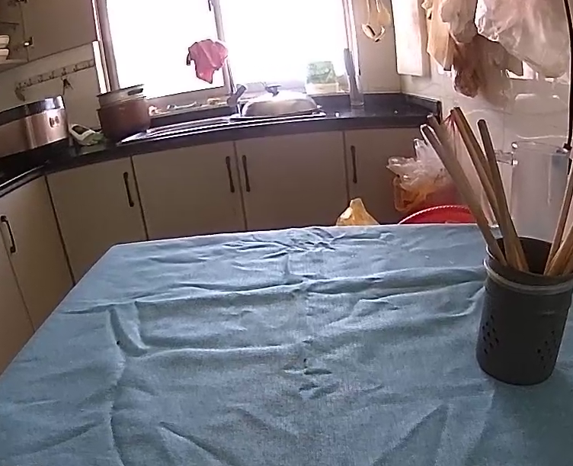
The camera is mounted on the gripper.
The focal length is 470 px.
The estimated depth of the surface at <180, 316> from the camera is 48.4 cm.
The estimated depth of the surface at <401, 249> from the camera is 62.4 cm.
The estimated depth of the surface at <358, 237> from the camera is 66.8 cm.
